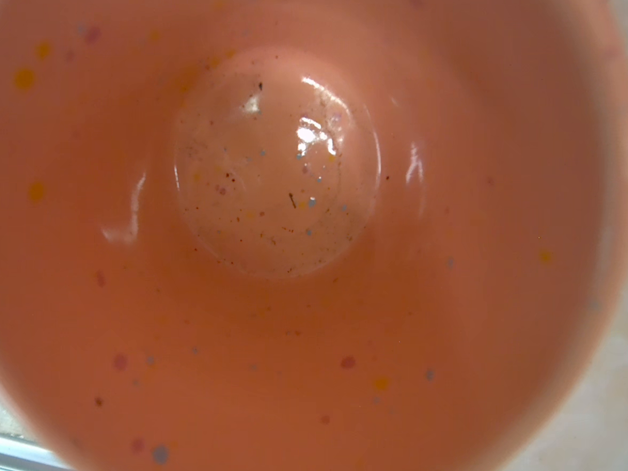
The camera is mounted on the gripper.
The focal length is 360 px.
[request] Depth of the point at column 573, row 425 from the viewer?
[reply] 8.3 inches
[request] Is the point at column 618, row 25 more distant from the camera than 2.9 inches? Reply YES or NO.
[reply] YES
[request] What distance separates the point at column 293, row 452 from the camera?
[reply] 2.6 inches
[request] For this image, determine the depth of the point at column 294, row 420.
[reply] 2.9 inches
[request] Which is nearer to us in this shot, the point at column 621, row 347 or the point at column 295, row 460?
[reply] the point at column 295, row 460
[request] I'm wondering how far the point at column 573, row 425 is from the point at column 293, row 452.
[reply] 8.2 inches
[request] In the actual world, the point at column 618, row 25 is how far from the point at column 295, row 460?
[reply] 7.0 inches
